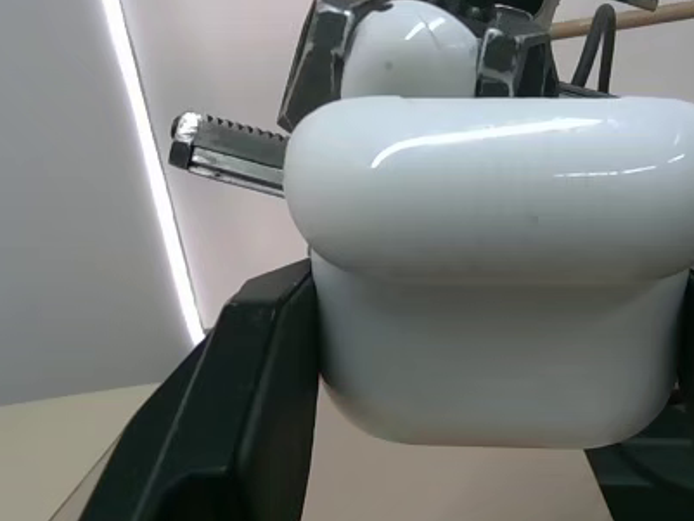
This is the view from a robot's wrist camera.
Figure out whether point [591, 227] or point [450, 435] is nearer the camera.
Pretty sure it's point [591, 227].
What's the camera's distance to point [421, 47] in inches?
Its depth is about 5.4 inches.
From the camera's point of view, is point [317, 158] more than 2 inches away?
Yes.
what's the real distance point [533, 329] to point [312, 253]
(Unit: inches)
About 1.2 inches apart.
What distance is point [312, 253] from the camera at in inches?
It's roughly 3.6 inches from the lens.
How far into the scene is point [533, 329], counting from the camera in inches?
Roughly 3.4 inches.
